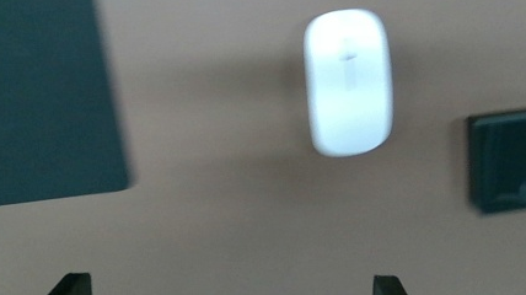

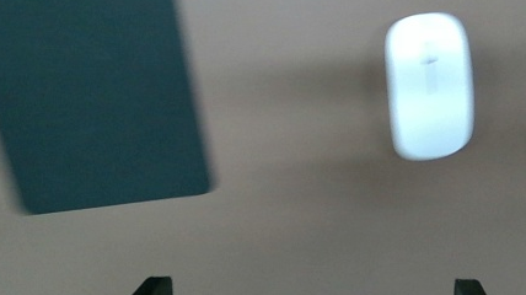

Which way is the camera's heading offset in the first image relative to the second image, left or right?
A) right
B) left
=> A) right
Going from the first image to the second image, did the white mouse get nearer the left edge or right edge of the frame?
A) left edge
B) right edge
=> B) right edge
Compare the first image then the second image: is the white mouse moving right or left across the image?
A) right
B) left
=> A) right
